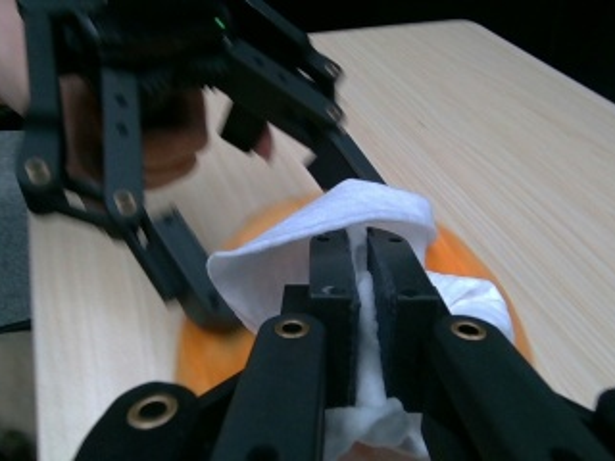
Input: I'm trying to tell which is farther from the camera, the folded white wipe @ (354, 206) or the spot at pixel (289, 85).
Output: The spot at pixel (289, 85)
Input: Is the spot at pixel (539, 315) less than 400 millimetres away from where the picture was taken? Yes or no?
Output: Yes
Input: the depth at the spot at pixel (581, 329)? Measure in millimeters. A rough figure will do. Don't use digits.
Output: Two hundred fifty-eight millimetres
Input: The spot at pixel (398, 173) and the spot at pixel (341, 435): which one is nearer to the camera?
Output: The spot at pixel (341, 435)
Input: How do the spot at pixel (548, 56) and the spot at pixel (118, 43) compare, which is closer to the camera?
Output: The spot at pixel (118, 43)
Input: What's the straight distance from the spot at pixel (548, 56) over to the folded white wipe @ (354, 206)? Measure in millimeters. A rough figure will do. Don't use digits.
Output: One thousand six hundred sixty-nine millimetres
